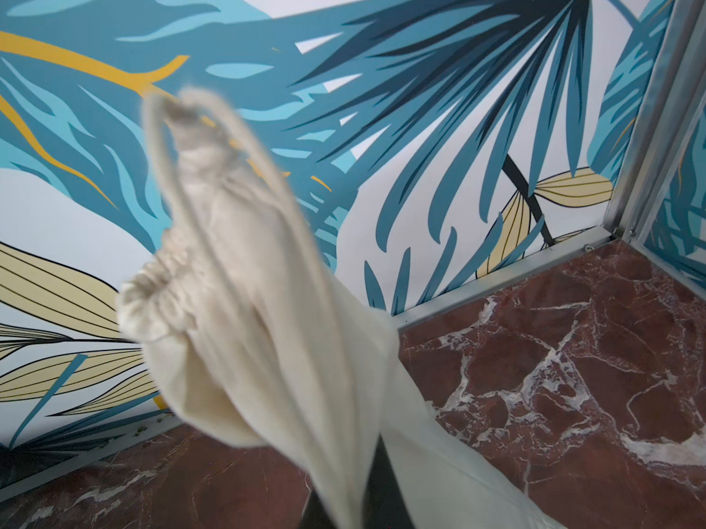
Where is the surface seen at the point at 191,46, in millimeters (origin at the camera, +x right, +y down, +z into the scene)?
(-113, -142, 208)

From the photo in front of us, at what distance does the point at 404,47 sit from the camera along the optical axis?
0.24 metres

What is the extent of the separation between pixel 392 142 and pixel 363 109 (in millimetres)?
41

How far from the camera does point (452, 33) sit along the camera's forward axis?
24.3cm

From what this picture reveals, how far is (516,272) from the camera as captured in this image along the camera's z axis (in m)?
0.41

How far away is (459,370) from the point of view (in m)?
0.35

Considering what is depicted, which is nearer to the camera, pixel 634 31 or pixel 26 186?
pixel 26 186

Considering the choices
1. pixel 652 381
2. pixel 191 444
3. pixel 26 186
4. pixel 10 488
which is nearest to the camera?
pixel 26 186

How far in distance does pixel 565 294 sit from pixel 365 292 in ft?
0.79

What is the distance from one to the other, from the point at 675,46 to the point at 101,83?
0.49m

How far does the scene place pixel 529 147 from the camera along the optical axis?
32.7 cm

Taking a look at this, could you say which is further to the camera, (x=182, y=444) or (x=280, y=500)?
(x=182, y=444)

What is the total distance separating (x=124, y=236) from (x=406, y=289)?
32.2cm

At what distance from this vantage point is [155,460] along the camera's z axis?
0.40 m

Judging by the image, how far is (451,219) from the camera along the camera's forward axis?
1.184 ft

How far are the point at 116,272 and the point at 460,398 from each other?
14.73 inches

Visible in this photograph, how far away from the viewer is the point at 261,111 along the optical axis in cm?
24.3

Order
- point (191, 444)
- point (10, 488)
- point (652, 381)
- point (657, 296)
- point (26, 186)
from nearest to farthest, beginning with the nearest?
point (26, 186) → point (652, 381) → point (657, 296) → point (191, 444) → point (10, 488)

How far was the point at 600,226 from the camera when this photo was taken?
426 mm

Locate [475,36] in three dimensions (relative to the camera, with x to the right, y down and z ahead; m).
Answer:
(0.101, -0.176, 0.247)

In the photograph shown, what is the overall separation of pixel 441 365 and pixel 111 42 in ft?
1.30

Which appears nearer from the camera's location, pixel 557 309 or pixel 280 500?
pixel 280 500

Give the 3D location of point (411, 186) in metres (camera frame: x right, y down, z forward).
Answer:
(0.062, -0.078, 0.320)
